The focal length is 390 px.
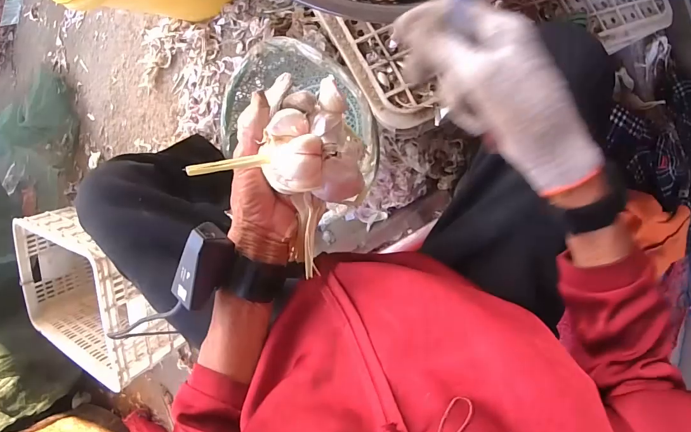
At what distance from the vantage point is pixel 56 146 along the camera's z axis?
115.1 cm

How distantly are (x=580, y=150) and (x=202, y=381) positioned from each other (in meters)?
0.343

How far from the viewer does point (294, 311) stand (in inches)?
13.12

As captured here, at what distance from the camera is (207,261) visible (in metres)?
0.285

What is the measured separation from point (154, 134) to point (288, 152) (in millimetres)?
842

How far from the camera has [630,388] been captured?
0.207 metres

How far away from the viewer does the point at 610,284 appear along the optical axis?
0.770ft

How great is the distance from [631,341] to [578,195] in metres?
0.133

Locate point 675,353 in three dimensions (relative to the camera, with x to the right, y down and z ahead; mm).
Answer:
(786, 292, 629)

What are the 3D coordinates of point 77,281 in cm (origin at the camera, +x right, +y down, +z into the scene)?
(-96.8, 21.2, 115.3)

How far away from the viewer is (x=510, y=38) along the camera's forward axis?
202 millimetres

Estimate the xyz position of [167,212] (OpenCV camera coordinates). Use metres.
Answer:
(-0.204, -0.007, 0.416)

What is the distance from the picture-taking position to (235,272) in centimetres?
31.3

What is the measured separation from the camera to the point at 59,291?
41.20 inches

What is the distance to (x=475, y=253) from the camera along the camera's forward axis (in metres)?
0.363

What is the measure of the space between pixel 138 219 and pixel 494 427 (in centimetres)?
40.6
